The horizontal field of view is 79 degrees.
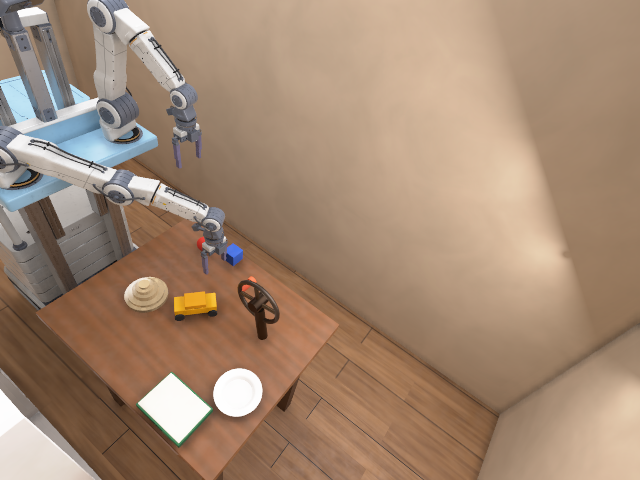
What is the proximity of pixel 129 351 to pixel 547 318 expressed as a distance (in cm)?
166.0

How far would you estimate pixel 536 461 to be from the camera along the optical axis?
5.039 ft

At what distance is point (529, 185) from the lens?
1426 millimetres

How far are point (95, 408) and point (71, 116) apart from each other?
1352mm

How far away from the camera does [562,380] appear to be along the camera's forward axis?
1750 mm

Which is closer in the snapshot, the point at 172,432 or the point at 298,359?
the point at 172,432

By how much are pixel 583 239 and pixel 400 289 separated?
92.2cm

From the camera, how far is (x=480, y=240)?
1670mm

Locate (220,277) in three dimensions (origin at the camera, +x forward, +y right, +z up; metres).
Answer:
(1.499, -0.385, -0.145)

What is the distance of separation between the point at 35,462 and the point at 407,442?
1675 millimetres

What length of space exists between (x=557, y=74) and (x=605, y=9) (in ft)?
0.62

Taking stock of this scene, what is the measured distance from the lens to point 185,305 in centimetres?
131.6

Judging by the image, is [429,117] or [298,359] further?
[429,117]

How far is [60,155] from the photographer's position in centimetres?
114.4

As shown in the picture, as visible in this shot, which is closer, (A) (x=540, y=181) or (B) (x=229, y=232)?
(A) (x=540, y=181)

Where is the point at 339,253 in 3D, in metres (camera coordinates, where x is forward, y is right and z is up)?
(2.263, 0.114, -0.079)

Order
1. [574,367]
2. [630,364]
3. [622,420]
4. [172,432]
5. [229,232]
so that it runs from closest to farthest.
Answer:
[172,432] → [622,420] → [630,364] → [574,367] → [229,232]

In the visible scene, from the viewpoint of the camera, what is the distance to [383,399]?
213.9 cm

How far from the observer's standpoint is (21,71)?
1173mm

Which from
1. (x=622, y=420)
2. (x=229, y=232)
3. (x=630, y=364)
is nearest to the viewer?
(x=622, y=420)

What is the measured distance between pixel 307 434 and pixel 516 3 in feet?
6.47

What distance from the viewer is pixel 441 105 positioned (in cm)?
145.6

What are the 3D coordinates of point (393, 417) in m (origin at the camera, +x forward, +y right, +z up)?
(2.082, 0.395, -0.954)
